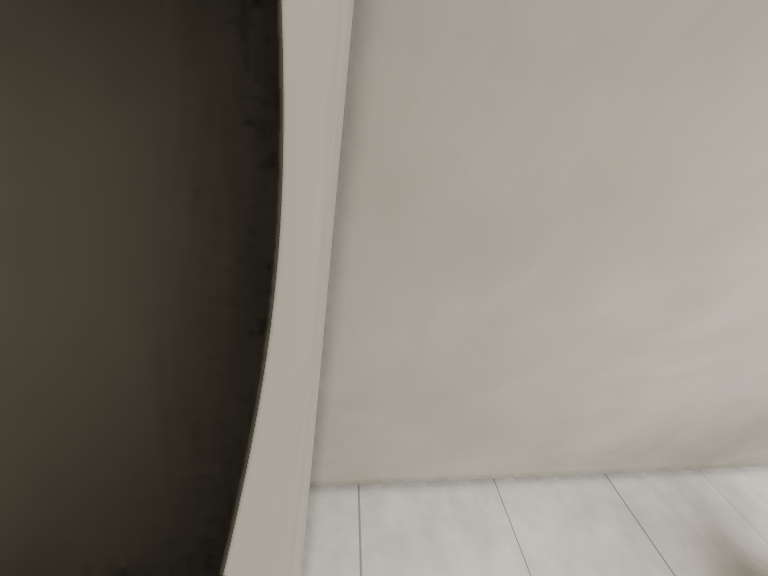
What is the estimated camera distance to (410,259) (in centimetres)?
53.9

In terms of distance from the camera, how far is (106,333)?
0.08m

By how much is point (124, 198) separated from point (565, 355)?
927mm

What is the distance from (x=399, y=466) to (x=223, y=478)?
101.6 centimetres

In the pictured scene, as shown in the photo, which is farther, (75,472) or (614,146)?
(614,146)

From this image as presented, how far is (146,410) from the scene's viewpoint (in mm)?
104

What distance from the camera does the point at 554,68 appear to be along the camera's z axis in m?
0.39

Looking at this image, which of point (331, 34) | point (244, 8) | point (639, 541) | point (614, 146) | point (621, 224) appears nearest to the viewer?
point (331, 34)

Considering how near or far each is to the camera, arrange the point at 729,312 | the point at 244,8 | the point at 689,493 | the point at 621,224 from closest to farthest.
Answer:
1. the point at 244,8
2. the point at 621,224
3. the point at 729,312
4. the point at 689,493

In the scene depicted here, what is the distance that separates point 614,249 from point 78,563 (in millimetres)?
779

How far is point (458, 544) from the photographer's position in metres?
1.00

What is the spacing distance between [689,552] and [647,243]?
1.46m

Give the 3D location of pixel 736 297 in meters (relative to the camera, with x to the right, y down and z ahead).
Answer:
(0.909, 0.024, 0.708)

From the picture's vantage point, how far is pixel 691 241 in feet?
1.93

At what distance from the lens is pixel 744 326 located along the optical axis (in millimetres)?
782

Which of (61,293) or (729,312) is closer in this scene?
(61,293)

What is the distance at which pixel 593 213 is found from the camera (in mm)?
526

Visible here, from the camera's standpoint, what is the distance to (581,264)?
0.59m

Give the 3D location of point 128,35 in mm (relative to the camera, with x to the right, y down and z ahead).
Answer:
(-74, -73, 79)

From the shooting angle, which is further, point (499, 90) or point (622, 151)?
point (622, 151)

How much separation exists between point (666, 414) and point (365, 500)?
119.5 centimetres

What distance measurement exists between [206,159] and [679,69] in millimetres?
646

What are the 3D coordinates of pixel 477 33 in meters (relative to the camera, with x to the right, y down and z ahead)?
(0.122, -0.332, 0.358)
